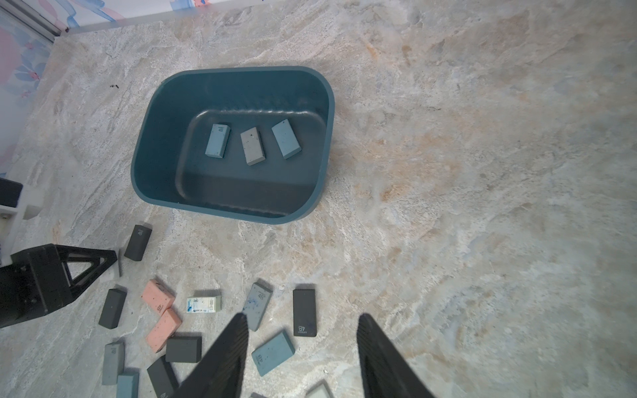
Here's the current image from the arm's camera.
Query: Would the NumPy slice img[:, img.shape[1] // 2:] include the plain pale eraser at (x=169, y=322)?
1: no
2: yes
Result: 1
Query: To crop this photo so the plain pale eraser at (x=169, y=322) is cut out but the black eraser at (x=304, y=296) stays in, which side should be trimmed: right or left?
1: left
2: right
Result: 1
